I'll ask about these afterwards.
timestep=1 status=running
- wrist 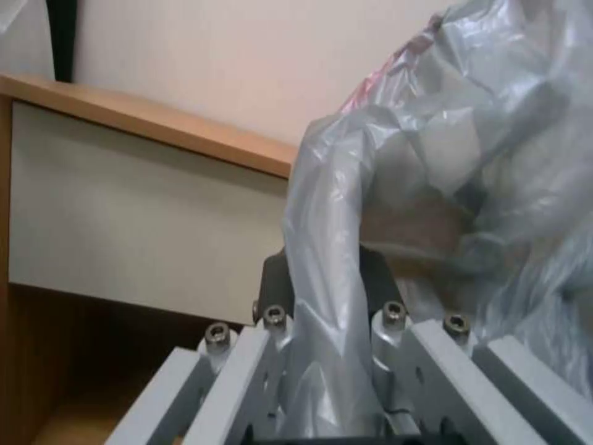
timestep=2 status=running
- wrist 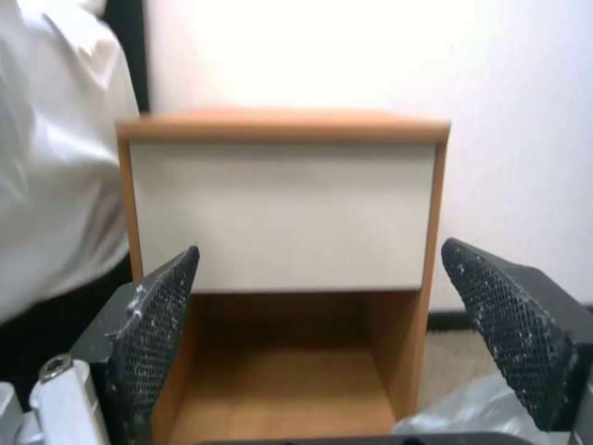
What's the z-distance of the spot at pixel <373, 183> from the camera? 14.7 in
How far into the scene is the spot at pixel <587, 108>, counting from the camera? 26.3 in
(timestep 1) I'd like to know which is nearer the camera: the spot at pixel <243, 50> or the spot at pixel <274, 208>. The spot at pixel <274, 208>
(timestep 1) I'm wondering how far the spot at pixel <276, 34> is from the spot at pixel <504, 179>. 22.2 in
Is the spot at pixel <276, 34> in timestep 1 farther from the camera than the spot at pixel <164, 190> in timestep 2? Yep
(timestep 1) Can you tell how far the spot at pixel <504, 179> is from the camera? 5.2 in
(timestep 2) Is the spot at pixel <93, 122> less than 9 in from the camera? Nope
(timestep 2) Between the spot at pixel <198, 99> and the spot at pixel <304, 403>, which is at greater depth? The spot at pixel <198, 99>
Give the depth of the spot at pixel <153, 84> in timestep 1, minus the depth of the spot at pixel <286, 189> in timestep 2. 8.7 in
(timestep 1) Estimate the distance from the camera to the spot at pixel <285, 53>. 24.2 in
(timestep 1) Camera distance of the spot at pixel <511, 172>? 5.2 in
